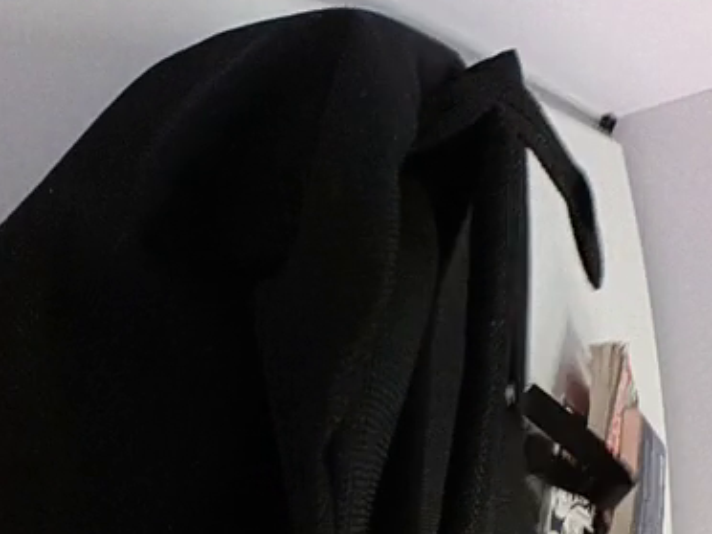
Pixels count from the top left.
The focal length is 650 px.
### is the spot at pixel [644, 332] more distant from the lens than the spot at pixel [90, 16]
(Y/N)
Y.

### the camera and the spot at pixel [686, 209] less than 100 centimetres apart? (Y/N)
Y.

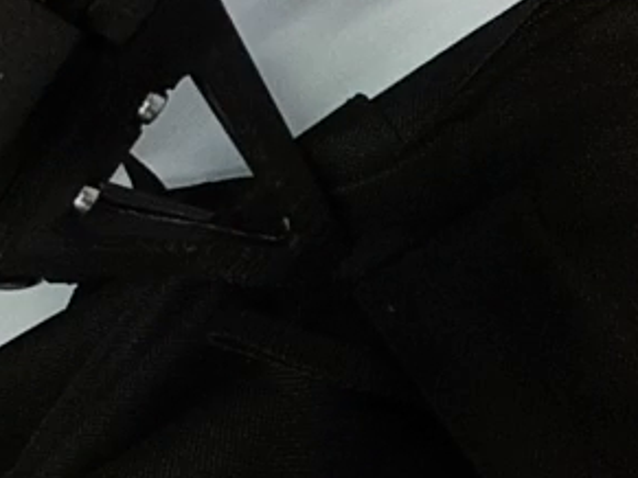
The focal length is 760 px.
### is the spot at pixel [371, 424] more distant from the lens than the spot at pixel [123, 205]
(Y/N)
Y.

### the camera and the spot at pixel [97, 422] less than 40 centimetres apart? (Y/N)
Y.

